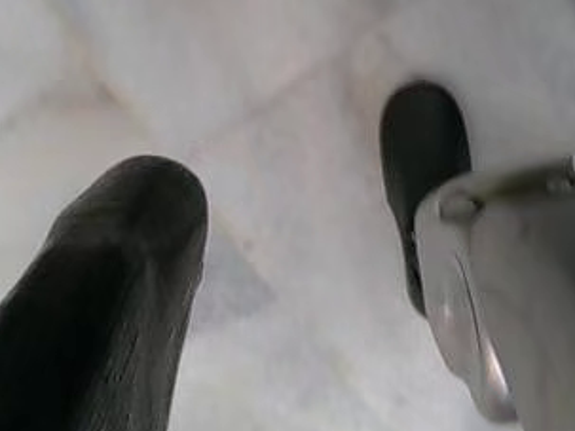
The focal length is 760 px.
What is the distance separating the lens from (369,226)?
0.604 m

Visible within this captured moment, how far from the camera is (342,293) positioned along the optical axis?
627mm

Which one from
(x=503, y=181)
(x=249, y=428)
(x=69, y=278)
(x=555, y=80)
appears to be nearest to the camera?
(x=69, y=278)

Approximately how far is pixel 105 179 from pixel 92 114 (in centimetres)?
54.9

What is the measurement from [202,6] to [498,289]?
17.04 inches

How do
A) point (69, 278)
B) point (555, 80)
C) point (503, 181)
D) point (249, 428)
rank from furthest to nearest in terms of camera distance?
1. point (249, 428)
2. point (555, 80)
3. point (503, 181)
4. point (69, 278)

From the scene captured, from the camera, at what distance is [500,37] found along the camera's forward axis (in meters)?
0.558

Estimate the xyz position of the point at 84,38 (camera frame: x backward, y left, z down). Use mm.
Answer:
(-607, 156, -139)

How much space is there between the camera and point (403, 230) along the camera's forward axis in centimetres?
57.9

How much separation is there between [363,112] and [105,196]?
0.510 metres

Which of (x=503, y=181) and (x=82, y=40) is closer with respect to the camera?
(x=503, y=181)

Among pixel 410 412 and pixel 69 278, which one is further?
pixel 410 412

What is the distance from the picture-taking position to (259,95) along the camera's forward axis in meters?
0.595

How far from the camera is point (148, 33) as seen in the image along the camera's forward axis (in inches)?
23.51

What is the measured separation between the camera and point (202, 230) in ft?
0.343

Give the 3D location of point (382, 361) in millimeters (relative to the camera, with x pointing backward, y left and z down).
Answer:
(-639, -82, 122)

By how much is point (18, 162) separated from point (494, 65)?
1.293 feet

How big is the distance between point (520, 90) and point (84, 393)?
54.9 cm

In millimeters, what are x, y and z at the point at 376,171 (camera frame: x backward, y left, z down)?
(-595, -72, -35)

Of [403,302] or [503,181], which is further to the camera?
[403,302]

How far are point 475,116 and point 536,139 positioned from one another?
0.051 meters

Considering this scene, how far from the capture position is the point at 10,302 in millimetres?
71

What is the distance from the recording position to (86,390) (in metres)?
0.065
